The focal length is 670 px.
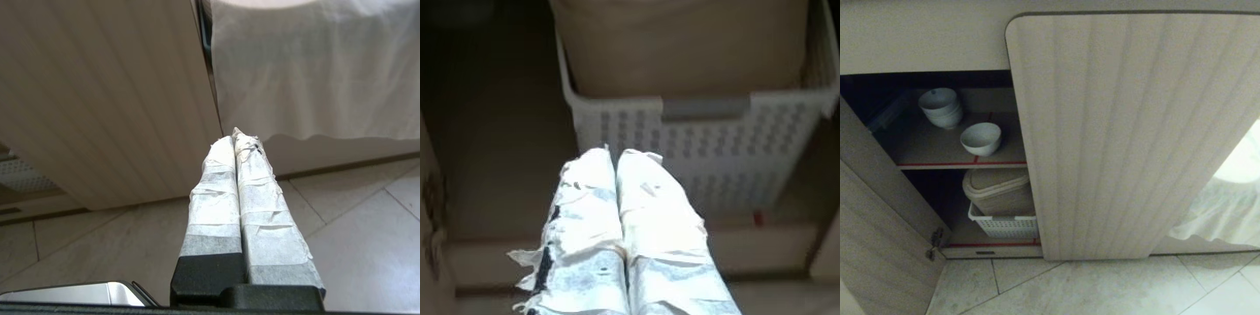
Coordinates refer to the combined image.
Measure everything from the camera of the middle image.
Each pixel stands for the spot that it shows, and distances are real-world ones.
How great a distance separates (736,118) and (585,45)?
6.15 inches

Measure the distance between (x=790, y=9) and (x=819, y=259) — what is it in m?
0.268

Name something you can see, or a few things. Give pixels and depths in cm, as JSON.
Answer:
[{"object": "white perforated basket", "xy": [711, 145], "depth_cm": 67.4}]

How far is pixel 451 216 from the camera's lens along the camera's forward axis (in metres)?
0.759

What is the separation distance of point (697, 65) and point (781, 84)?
0.104 meters

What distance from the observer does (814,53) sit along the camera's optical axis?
0.677 m

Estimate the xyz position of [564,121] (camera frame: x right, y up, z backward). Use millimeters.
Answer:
(-85, 45, -851)

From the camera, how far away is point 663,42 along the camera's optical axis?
23.15 inches

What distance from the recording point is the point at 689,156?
68.5 centimetres

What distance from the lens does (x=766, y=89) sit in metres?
0.676

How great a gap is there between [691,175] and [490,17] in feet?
1.433

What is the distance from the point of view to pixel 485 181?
0.788 meters

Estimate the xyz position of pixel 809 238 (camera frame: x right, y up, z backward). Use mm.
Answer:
(189, -88, -732)

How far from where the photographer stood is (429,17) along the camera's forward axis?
3.186 feet

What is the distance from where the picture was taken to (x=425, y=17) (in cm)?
97.1
